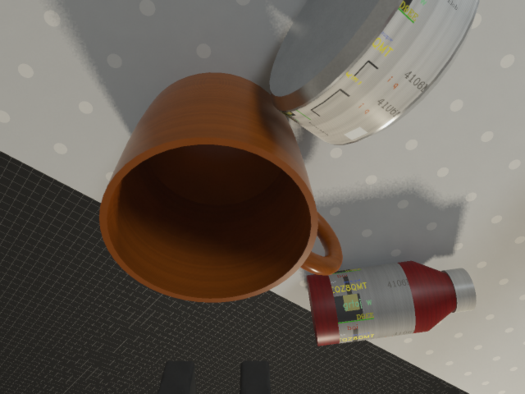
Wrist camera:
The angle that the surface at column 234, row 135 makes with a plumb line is 0 deg.
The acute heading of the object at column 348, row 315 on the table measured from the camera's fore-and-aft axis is 86 deg.
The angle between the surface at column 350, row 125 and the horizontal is 34 deg.
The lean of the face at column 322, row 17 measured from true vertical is 0 deg.
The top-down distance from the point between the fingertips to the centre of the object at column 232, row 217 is 1 centimeter.
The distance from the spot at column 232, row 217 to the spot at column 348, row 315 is 10 centimeters.
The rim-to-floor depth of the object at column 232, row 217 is 7 centimeters.
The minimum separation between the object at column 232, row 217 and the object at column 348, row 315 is 5 centimeters.
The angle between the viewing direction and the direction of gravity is 37 deg.
